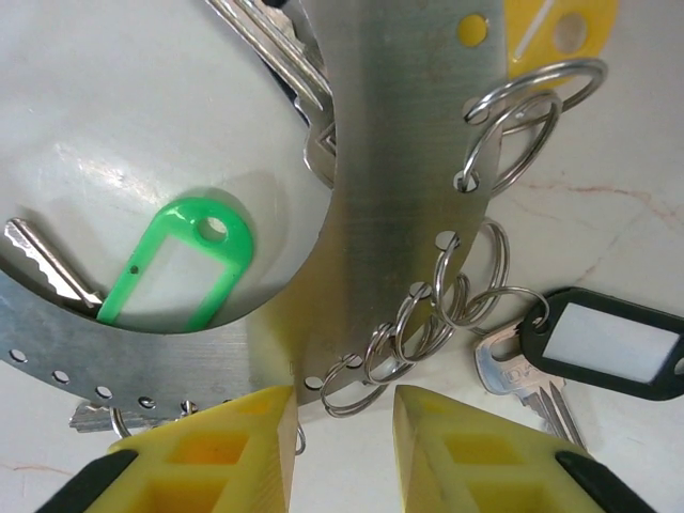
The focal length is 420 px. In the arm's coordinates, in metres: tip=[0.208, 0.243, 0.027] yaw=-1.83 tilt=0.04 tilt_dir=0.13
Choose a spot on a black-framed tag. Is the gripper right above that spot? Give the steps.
Black-framed tag: pixel (666, 387)
Spot straight below the gripper: (346, 396)
Error right in the image ≈ 0.078 m
Error up in the image ≈ -0.002 m
Image right, in the arm's axes = (cos(yaw), sin(yaw)) = (cos(-1.83), sin(-1.83)) = (-0.256, -0.967)
Image up, in the arm's axes = (-sin(yaw), cos(yaw)) = (0.967, -0.256)
Move = error right * image right + error up * image up = 0.078 * (-0.256, -0.967) + (-0.002) * (0.967, -0.256) = (-0.022, -0.075) m
New position = tip + move = (0.208, 0.243) + (-0.022, -0.075) = (0.186, 0.168) m
Length of the move = sqrt((-0.022)^2 + (-0.075)^2) = 0.078 m
Lined up (within 0.02 m)? 0.078 >= 0.02, so no
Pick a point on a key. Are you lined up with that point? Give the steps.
Key: pixel (511, 374)
Spot straight below the gripper: (346, 396)
Error right in the image ≈ 0.042 m
Error up in the image ≈ -0.001 m
Image right, in the arm's axes = (cos(yaw), sin(yaw)) = (cos(-1.83), sin(-1.83)) = (-0.256, -0.967)
Image up, in the arm's axes = (-sin(yaw), cos(yaw)) = (0.967, -0.256)
Move = error right * image right + error up * image up = 0.042 * (-0.256, -0.967) + (-0.001) * (0.967, -0.256) = (-0.012, -0.040) m
New position = tip + move = (0.208, 0.243) + (-0.012, -0.040) = (0.196, 0.203) m
Length of the move = sqrt((-0.012)^2 + (-0.040)^2) = 0.042 m
Lined up (within 0.02 m)? 0.042 >= 0.02, so no
